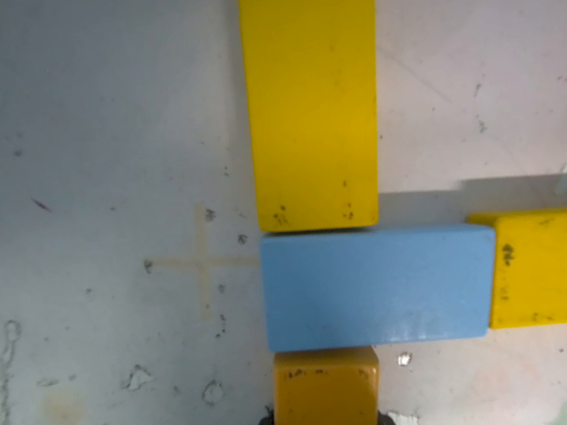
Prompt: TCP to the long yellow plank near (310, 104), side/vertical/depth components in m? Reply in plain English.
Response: To get to the long yellow plank near (310, 104): 0.004 metres to the left, 0.087 metres up and 0.011 metres forward.

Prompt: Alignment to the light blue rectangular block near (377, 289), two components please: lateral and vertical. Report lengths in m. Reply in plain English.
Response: Move the gripper 0.013 metres to the right and 0.048 metres up.

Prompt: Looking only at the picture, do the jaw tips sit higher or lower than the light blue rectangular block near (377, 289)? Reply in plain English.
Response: The jaw tips are lower in the picture.

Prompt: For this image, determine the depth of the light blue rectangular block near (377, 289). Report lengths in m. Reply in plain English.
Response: Roughly 0.073 metres from the viewpoint.

